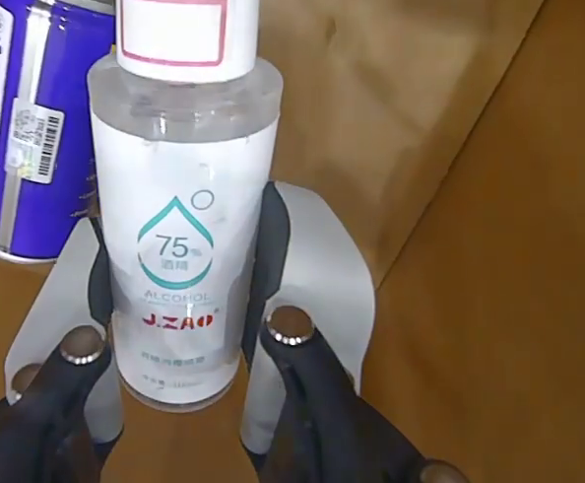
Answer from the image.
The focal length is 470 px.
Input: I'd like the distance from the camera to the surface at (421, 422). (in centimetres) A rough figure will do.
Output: 19 centimetres
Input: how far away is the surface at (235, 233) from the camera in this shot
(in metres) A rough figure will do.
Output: 0.10 metres
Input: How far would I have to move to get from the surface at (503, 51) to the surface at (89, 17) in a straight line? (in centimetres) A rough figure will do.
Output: 14 centimetres
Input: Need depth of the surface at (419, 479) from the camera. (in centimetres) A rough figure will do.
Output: 7 centimetres
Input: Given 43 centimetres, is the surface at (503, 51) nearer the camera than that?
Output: yep
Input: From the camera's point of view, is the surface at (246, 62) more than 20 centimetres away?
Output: nope
